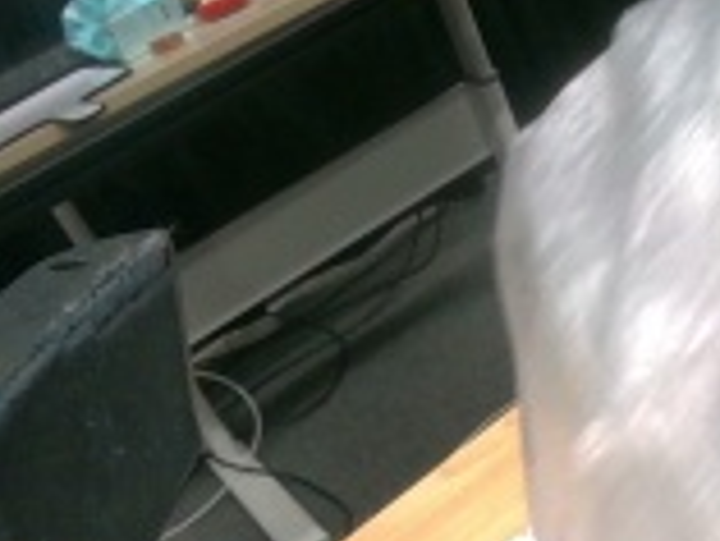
**Question:** Let me know how far beyond pixel (153, 277) pixel (107, 121) sits along the viewing direction. Tell me briefly.
**Answer:** Looks like 3.3 ft.

**Question:** At what distance from the camera does pixel (158, 433) appear? Tell me briefly.
**Answer:** It's 0.3 ft away.

**Question:** In terms of distance from the camera, does pixel (295, 469) exceed pixel (584, 11)? Return a boolean.
**Answer:** false

**Question:** Give me the depth of pixel (511, 71). Tell me briefly.
**Answer:** The depth is 7.5 ft.

**Question:** Checking: how far is pixel (171, 190) from my camera right now? Tell me briefly.
**Answer:** Pixel (171, 190) sits about 5.6 ft away.

**Question:** Say how far pixel (158, 433) is from pixel (295, 469). Tell me briefly.
**Answer:** About 5.5 ft apart.

